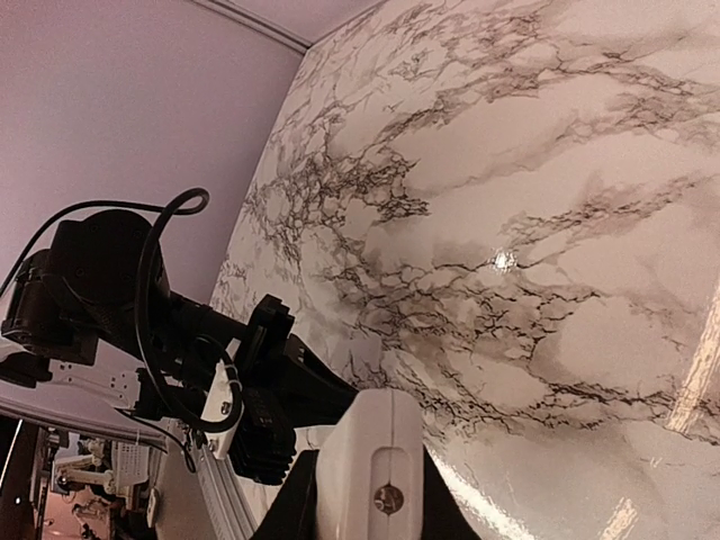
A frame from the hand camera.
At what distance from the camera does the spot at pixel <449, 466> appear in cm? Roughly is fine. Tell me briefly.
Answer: 21 cm.
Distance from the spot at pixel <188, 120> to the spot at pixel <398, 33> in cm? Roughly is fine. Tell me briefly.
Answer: 52 cm
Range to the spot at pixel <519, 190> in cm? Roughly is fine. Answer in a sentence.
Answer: It's roughly 23 cm from the lens.
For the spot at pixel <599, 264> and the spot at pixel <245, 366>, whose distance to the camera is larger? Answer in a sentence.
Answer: The more distant is the spot at pixel <245, 366>.
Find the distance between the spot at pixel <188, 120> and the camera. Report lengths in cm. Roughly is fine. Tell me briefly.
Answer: Looks like 74 cm.
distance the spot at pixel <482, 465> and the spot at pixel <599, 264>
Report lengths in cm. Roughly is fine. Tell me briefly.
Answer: Just about 13 cm.
